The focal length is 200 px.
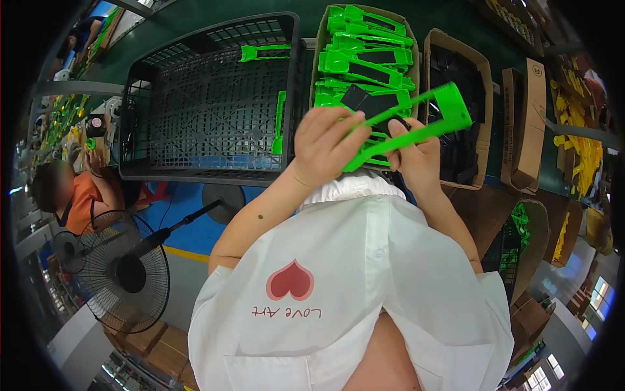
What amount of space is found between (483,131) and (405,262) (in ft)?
1.681

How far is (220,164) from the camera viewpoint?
0.520 metres

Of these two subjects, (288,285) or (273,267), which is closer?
(288,285)

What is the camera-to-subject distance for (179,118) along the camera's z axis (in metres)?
0.495

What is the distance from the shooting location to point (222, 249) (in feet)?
0.956

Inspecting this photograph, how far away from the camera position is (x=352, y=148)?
0.647 feet

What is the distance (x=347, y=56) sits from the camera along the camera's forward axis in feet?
1.061

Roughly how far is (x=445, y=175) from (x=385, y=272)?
1.334 ft

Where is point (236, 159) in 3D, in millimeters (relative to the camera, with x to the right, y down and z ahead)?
(-220, -123, 516)

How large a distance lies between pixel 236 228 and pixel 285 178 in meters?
0.114

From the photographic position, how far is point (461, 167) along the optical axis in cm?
42.7

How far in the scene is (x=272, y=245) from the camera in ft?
0.777

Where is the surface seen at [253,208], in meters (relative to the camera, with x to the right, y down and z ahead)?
(-0.096, 0.007, 0.299)

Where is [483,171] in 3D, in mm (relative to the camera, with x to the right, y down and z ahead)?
(467, -91, 416)

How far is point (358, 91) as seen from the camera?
0.711 feet

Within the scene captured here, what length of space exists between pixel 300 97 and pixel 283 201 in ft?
1.052

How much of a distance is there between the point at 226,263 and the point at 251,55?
0.526 meters

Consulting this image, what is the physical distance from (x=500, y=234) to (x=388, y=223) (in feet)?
2.230

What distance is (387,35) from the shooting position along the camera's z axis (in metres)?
0.326
